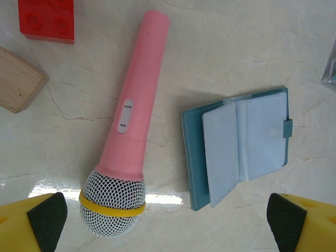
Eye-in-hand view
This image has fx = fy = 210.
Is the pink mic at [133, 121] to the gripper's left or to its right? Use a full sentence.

In the photo, the pink mic at [133, 121] is found to the left of the gripper.

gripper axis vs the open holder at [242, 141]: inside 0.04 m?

Nope.

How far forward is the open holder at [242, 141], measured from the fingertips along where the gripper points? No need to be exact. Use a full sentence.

The fingertips would draw even with the open holder at [242, 141] after a forward move of 0.13 m.

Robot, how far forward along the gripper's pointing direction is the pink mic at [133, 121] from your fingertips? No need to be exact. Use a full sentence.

In the gripper's forward direction, the gap from the tips to the pink mic at [133, 121] measures 0.08 m.

